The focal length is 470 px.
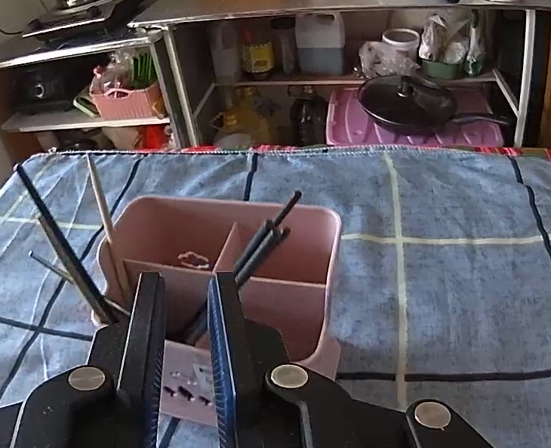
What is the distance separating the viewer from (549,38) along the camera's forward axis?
111.0cm

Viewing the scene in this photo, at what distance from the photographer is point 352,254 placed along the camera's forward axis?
447 millimetres

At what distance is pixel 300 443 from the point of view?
7.3 centimetres

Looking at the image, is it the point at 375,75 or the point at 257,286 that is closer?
the point at 257,286

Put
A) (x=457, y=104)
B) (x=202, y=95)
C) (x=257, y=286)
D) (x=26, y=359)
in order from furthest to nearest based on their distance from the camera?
(x=202, y=95) → (x=457, y=104) → (x=26, y=359) → (x=257, y=286)

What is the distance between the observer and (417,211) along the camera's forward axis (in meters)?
0.484

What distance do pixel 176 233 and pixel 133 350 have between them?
0.242 meters

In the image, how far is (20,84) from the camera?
1.443m

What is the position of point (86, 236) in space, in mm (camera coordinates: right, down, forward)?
(-217, 18, 507)

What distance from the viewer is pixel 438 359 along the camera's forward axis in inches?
13.72

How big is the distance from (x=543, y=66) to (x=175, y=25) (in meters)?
1.107

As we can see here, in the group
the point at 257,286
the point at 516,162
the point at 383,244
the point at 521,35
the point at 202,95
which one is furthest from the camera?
the point at 202,95

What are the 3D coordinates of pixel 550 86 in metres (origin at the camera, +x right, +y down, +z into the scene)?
(0.859, -0.375, 1.192)

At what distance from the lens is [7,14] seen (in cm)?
137.8

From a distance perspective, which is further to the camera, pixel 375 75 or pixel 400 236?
pixel 375 75

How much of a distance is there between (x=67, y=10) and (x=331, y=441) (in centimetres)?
148.5

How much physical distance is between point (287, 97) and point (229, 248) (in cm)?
142.4

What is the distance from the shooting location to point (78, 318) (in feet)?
1.351

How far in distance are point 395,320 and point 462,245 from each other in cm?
11.6

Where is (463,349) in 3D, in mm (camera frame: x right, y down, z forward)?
(156, 103, 350)

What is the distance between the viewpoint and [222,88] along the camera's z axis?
1581 mm

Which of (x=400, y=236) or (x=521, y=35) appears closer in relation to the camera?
(x=400, y=236)

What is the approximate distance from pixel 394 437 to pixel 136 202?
27.8cm
